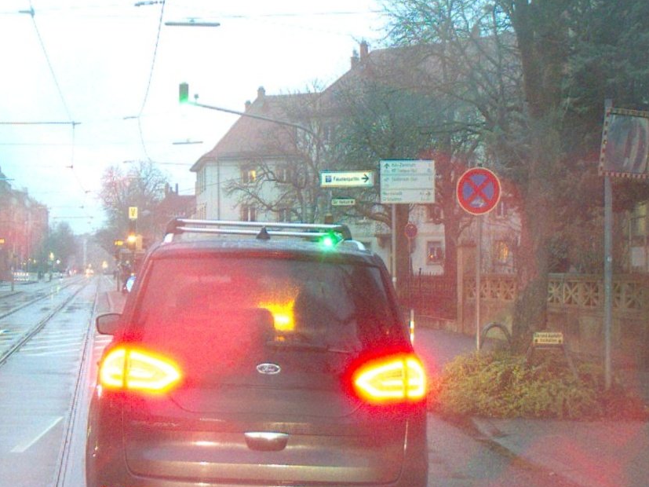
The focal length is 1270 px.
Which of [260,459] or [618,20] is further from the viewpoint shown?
[618,20]

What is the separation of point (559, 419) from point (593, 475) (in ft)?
11.1

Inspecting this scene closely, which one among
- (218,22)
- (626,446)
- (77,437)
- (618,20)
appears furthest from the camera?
(218,22)

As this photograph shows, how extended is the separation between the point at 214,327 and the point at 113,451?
75cm

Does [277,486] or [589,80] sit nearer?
[277,486]

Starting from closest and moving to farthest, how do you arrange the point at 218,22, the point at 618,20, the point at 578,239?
the point at 618,20, the point at 578,239, the point at 218,22

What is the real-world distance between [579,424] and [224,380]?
8.27 metres

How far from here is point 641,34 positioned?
1995 centimetres

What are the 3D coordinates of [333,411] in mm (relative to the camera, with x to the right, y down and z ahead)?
(44, 771, 6123)

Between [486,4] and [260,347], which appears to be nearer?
[260,347]

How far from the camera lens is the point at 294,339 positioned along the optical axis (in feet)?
20.4

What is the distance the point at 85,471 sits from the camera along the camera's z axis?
5.99 m

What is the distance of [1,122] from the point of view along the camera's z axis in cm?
4598

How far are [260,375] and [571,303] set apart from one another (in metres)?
18.5

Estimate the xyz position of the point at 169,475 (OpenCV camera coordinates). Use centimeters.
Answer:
(-75, 106, 602)

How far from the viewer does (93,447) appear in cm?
601

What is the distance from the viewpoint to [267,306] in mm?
6195

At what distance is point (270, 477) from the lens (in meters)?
6.04

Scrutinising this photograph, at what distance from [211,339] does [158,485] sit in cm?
72

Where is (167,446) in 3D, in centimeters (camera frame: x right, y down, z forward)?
(-76, 94, 608)

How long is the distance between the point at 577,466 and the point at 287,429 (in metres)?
5.66

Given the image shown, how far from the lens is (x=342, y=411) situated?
6160mm

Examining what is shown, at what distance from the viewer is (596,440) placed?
41.4 ft
